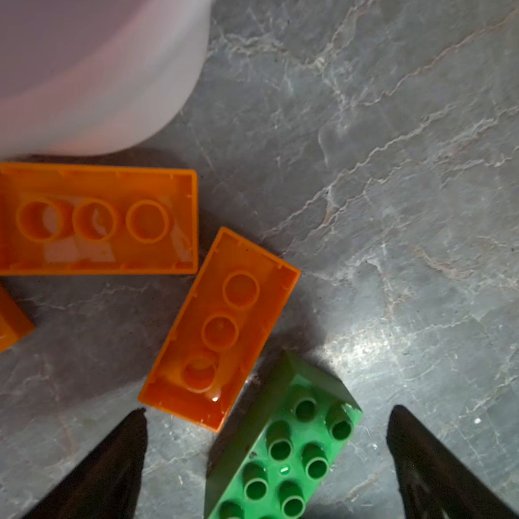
Q1. Please tell me if, in the camera image, the end effector must shift up or down to be aimed at the green lego at 287,440. Reply in plain English.
A1. To aim directly at the green lego at 287,440, the end effector must shift, in its own camera frame, down.

Q2. How far across, left or right, is the green lego at 287,440 from the jaws? Reply in plain English.
A2. To line the gripper up with the green lego at 287,440, it needs to move 0.3 inches to the right.

